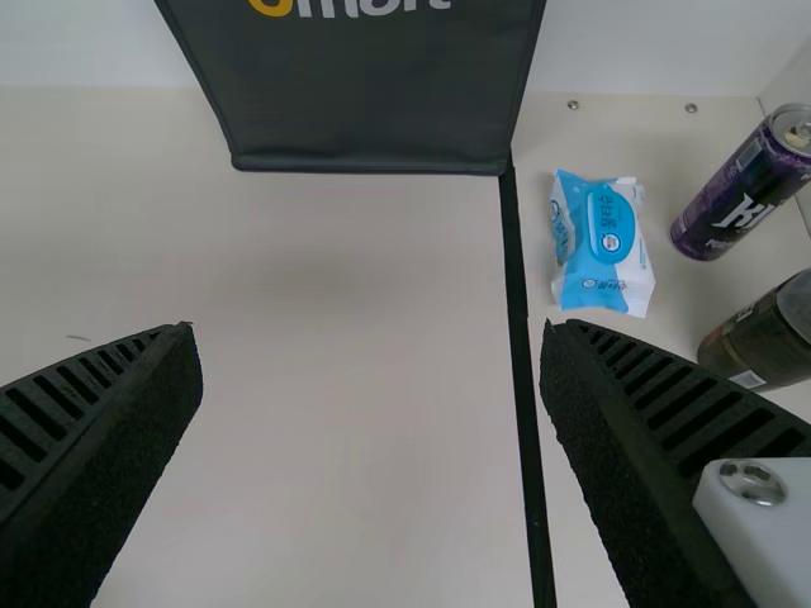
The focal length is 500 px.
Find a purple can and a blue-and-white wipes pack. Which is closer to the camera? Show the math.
Purple can: at (767, 170), depth: about 38.9 cm
Blue-and-white wipes pack: at (603, 271), depth: about 43.9 cm
Compare the depths: 38.9 < 43.9
Answer: purple can
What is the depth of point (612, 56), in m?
0.556
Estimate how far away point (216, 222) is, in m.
0.515
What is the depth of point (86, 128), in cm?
56.8
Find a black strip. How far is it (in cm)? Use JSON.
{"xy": [511, 222], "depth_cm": 51.9}
